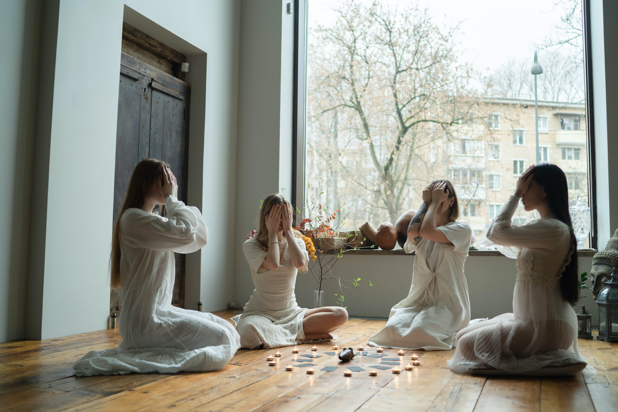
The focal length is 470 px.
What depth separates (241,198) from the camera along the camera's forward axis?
499 cm

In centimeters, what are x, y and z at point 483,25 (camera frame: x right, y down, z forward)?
(174, -180, 473)

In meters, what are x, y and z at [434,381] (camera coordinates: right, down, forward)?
(0.56, 0.78, 2.10)

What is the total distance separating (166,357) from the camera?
7.50 feet

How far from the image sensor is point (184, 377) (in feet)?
7.09

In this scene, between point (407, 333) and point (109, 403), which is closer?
point (109, 403)

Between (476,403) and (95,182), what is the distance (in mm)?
2810

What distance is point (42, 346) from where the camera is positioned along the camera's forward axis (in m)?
2.79

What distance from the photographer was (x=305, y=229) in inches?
167

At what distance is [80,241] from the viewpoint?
10.6ft

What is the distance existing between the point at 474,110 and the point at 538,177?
8.65 ft

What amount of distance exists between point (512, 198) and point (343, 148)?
2961mm

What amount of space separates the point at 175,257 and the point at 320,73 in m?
2.53

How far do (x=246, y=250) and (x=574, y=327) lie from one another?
6.28 feet

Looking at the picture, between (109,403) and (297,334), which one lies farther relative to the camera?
(297,334)

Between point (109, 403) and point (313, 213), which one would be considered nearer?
point (109, 403)

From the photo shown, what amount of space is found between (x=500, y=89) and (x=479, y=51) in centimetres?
45

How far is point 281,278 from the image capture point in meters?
3.08

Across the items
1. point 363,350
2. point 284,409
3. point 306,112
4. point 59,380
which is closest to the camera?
point 284,409

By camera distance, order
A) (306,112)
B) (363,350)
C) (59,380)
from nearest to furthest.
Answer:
1. (59,380)
2. (363,350)
3. (306,112)

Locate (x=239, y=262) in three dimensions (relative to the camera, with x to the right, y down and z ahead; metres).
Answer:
(-0.73, 0.59, 4.94)

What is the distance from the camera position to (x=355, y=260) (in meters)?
4.53

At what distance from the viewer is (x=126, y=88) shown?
387 cm
